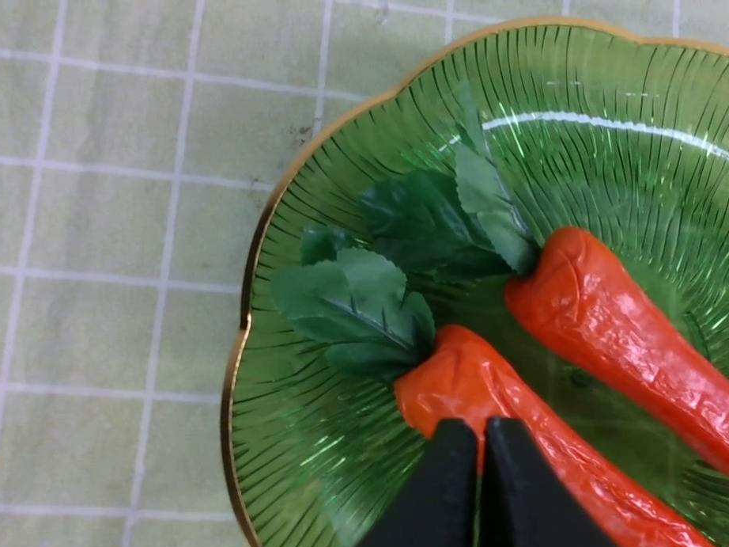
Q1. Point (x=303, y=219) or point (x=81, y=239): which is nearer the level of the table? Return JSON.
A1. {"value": "point (x=81, y=239)"}

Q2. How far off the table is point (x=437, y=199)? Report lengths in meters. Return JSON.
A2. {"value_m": 0.023}

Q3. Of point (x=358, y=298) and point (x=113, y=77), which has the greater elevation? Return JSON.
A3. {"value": "point (x=358, y=298)"}

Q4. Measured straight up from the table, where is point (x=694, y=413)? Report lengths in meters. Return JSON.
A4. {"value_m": 0.028}

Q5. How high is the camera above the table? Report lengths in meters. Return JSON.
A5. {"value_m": 0.261}

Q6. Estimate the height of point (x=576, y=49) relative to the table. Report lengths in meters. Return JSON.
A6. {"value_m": 0.039}

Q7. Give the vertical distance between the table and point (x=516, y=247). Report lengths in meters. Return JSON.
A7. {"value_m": 0.032}

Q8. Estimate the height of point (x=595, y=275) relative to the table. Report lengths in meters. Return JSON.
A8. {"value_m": 0.039}

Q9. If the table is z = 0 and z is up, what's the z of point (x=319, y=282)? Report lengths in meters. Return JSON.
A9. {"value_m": 0.045}

